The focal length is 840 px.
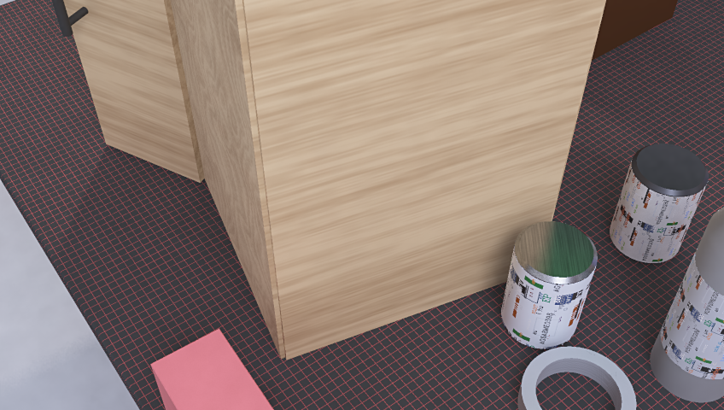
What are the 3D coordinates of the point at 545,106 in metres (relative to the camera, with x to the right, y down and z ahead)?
(0.153, -0.082, 0.702)

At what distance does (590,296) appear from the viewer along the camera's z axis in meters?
0.858

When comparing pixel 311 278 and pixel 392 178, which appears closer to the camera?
pixel 392 178

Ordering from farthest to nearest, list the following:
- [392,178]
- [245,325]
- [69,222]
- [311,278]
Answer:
[69,222] > [245,325] > [311,278] > [392,178]

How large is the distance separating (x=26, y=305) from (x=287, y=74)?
1378 millimetres

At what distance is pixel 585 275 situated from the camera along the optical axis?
74.0 centimetres

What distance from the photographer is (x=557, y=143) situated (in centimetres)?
74.3

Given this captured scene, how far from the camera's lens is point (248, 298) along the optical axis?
856mm

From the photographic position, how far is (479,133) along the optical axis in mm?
691

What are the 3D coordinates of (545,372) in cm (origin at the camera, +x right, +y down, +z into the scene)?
(17.1, 15.6, 78.5)

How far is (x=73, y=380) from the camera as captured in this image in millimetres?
1628

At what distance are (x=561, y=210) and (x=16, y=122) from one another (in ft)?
2.181

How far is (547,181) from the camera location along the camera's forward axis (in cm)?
77.7

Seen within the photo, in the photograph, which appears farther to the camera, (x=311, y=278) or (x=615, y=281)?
(x=615, y=281)

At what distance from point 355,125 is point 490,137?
13.4cm

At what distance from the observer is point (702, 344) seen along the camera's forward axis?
2.358 feet

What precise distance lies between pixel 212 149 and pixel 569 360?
39.7 cm
